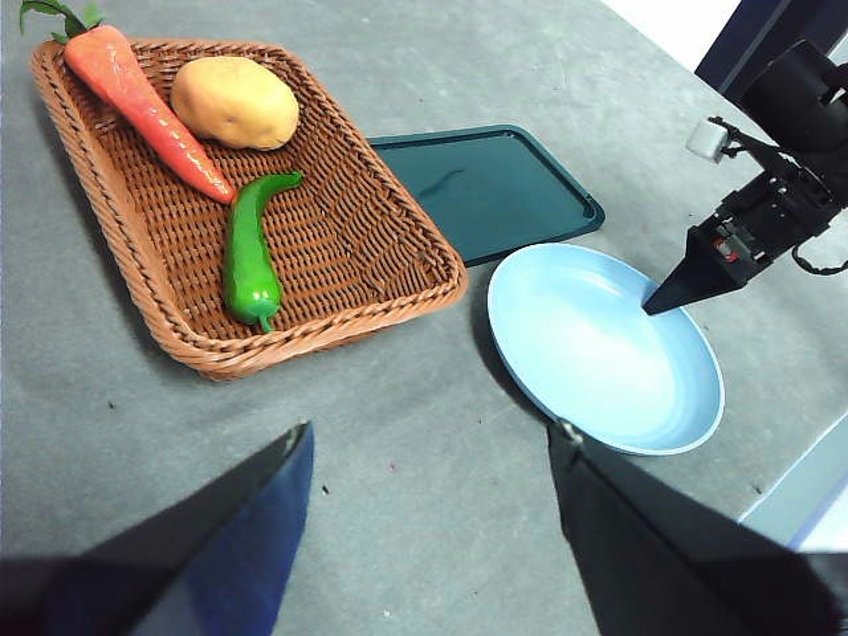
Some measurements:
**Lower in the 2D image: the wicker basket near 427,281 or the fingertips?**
the fingertips

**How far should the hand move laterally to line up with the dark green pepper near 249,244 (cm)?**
left: 11.4 cm

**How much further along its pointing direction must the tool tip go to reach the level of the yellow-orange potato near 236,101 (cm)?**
approximately 34.2 cm

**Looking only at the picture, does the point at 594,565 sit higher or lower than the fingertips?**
lower

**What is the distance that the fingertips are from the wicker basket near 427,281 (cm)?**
approximately 27.5 cm

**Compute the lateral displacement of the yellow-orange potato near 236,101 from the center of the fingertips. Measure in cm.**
left: 14.0 cm

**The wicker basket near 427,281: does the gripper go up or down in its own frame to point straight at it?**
down

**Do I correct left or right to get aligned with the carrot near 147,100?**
left

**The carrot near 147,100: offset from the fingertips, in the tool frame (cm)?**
left: 18.8 cm, up: 6.7 cm and forward: 30.7 cm

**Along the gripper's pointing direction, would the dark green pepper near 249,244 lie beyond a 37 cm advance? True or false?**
false

